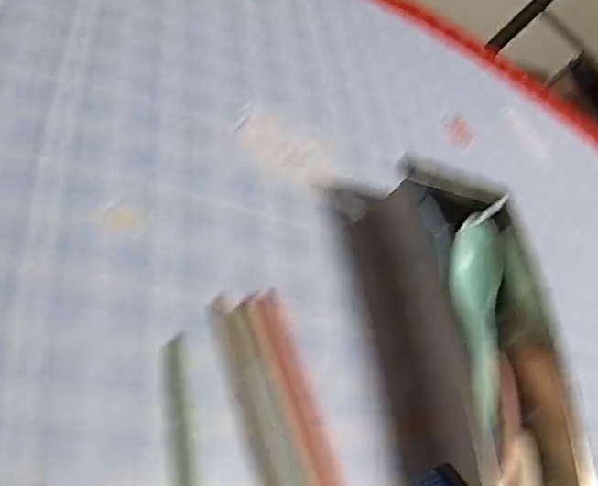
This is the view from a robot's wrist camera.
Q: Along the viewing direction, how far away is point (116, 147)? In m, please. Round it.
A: roughly 0.24 m
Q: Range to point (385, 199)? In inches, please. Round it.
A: roughly 12 in
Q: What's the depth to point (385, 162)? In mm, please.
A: roughly 345 mm
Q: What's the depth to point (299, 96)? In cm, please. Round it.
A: roughly 33 cm
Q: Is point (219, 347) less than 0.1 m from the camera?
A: nope
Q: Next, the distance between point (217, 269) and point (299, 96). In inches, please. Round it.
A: roughly 6 in
